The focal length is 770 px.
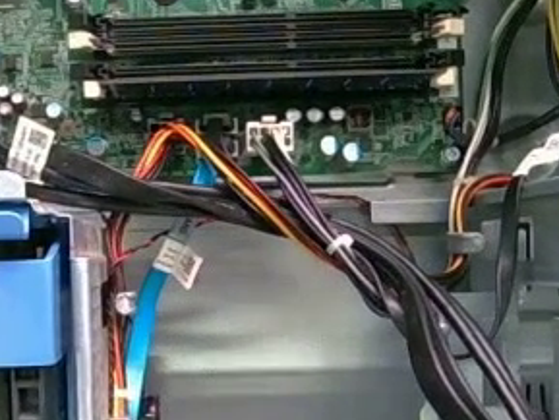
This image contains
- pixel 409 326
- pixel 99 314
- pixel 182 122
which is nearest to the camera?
pixel 99 314

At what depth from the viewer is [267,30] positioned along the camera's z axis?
0.329m

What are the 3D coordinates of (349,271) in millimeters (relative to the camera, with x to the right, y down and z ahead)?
(24, 22, 278)

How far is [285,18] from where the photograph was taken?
0.329m

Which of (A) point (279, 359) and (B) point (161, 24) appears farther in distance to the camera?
(A) point (279, 359)

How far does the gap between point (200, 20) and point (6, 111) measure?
89mm

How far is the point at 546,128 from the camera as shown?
358mm

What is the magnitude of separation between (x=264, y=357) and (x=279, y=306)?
0.93 inches

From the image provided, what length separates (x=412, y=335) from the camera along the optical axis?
248 mm

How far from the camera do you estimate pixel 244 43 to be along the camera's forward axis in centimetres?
32.6

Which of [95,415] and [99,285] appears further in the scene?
[99,285]

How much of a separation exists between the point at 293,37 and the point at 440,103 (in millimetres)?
69

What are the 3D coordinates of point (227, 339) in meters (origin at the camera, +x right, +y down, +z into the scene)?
(-0.024, 0.058, 0.343)

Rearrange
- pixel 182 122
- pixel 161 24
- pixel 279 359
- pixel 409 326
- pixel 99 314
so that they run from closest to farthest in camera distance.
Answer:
pixel 99 314
pixel 409 326
pixel 182 122
pixel 161 24
pixel 279 359

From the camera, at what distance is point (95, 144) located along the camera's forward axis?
31.4cm

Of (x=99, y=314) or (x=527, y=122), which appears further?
(x=527, y=122)

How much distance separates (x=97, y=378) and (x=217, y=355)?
136 millimetres

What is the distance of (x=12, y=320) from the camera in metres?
0.179

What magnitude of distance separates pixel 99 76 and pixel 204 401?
149 millimetres

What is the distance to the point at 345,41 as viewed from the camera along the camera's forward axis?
1.086 feet

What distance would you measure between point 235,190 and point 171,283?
0.079 m

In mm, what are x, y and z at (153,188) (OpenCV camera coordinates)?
(-43, -7, 260)

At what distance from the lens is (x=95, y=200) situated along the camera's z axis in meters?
0.263
